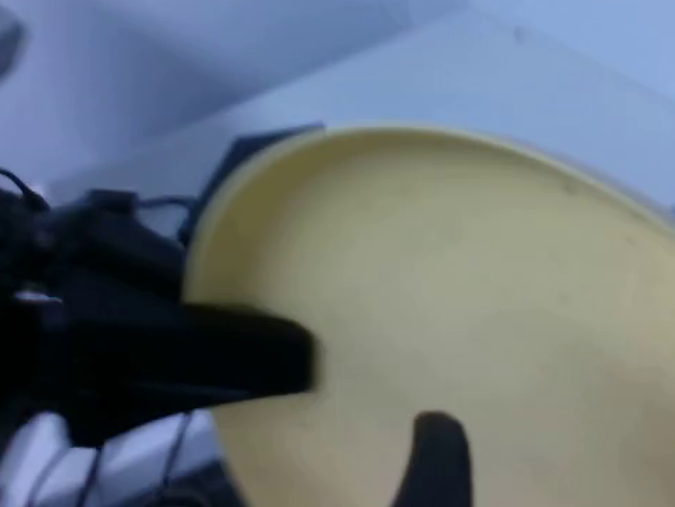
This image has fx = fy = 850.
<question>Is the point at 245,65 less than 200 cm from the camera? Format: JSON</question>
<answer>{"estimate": true}</answer>
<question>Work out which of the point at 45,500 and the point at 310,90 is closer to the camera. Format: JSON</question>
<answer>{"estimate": "point at 45,500"}</answer>
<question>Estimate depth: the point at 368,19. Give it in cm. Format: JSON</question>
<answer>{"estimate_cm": 119.0}</answer>
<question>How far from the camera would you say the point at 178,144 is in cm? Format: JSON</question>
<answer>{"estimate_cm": 103.8}</answer>
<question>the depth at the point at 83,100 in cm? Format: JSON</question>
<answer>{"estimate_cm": 109.0}</answer>
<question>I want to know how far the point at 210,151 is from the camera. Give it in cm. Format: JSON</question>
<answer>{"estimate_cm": 100.2}</answer>
